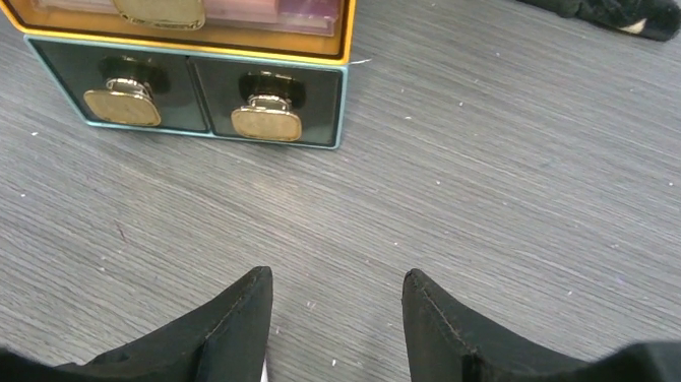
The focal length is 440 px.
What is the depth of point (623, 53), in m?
0.350
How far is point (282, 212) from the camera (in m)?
0.267
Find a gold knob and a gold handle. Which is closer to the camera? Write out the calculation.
Gold knob: at (156, 0), depth ≈ 18.0 cm
Gold handle: at (266, 120), depth ≈ 24.2 cm
Comparison: 18.0 < 24.2
Answer: gold knob
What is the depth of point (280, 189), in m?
0.274
